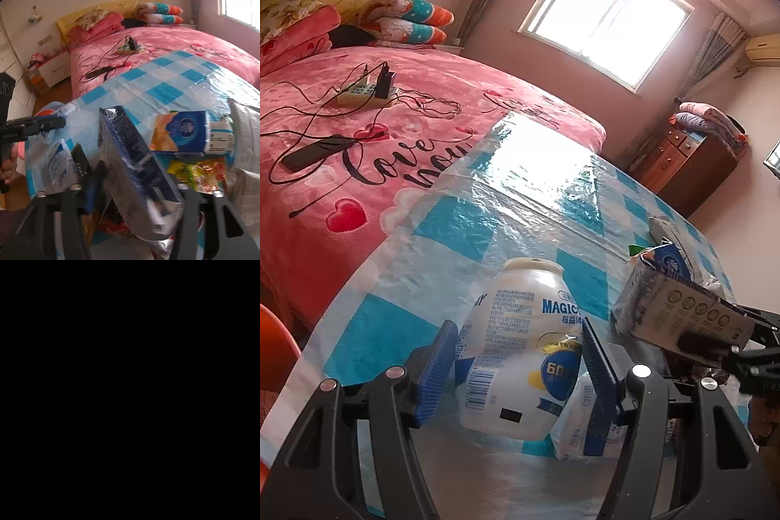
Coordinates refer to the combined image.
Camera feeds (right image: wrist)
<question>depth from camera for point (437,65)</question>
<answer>35.3 inches</answer>
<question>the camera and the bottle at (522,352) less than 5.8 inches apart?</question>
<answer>yes</answer>
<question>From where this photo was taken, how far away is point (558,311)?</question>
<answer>4.3 inches</answer>
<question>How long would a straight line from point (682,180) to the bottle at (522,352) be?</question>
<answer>67.9 inches</answer>
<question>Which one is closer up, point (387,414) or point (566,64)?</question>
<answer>point (387,414)</answer>
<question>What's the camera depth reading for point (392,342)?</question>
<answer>4.4 inches</answer>
